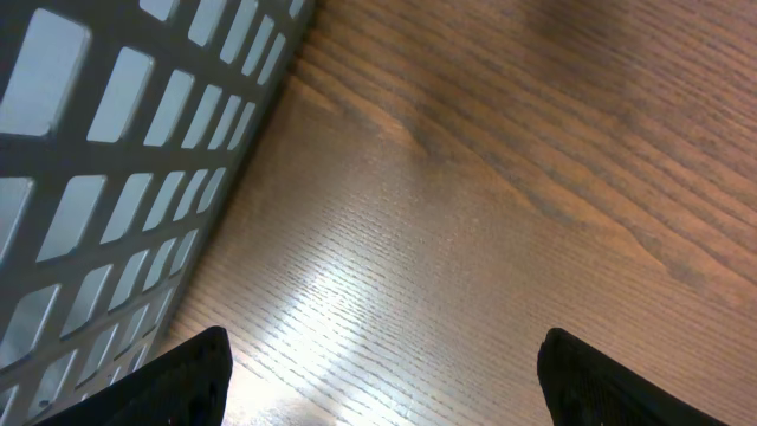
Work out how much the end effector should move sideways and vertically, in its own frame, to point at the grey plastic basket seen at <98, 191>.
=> 3.2in left and 1.2in up
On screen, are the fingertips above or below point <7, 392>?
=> above
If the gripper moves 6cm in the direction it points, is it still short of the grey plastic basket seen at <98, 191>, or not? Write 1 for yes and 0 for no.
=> 0
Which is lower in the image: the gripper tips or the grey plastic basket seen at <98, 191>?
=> the gripper tips
